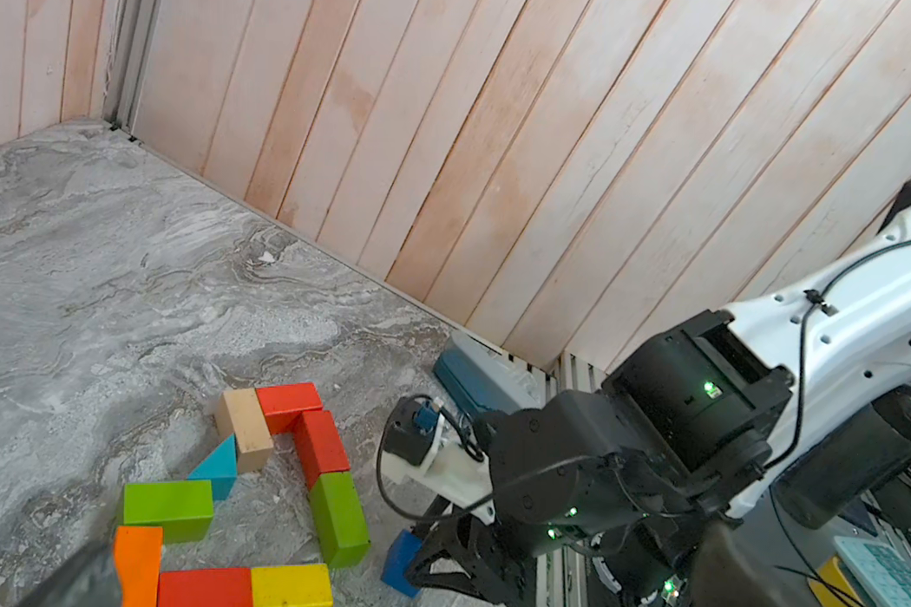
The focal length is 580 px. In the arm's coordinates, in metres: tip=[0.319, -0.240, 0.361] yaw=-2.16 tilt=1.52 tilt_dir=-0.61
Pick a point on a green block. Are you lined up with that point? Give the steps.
Green block: pixel (337, 512)
Going straight down, the gripper lands: below the picture
Offset right in the picture ≈ 0.074 m
Offset up in the picture ≈ 0.240 m
Picture right, in the arm's axes = (cos(yaw), sin(yaw)) = (cos(-2.16), sin(-2.16)) = (-0.556, -0.831)
Picture up, in the arm's axes = (-sin(yaw), cos(yaw)) = (0.831, -0.556)
Move = offset right * picture right + offset up * picture up = 0.074 * (-0.556, -0.831) + 0.240 * (0.831, -0.556) = (0.158, -0.195) m
Goal = tip + move = (0.319, -0.240) + (0.158, -0.195) = (0.477, -0.435) m
Distance to move = sqrt(0.158^2 + (-0.195)^2) = 0.251 m
Lined up (within 0.02 m)? 0.251 >= 0.02, so no
